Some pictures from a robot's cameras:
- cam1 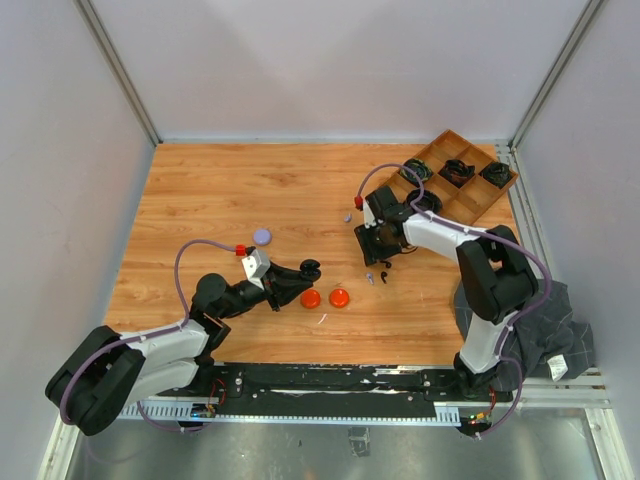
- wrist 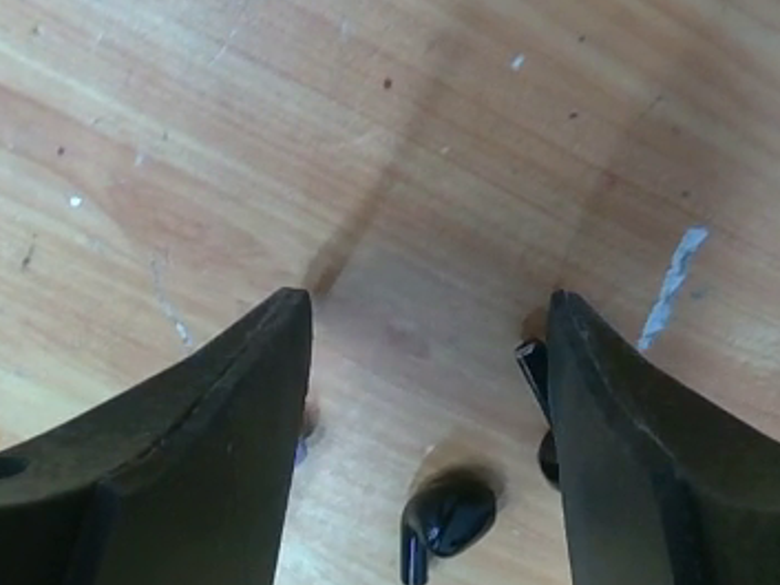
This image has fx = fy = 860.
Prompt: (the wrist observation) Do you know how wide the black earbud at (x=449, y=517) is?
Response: 1.5 cm

